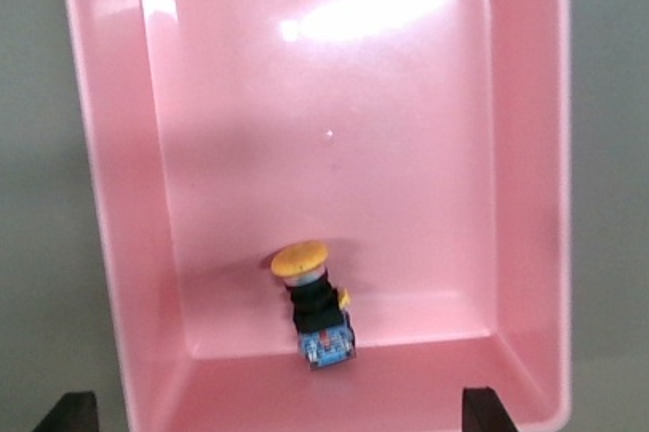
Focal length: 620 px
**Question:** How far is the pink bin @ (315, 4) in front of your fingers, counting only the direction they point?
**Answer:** Approx. 9.6 in.

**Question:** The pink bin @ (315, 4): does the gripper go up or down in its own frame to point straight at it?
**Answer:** Up.

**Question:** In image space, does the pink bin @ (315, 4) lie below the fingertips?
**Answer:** No.

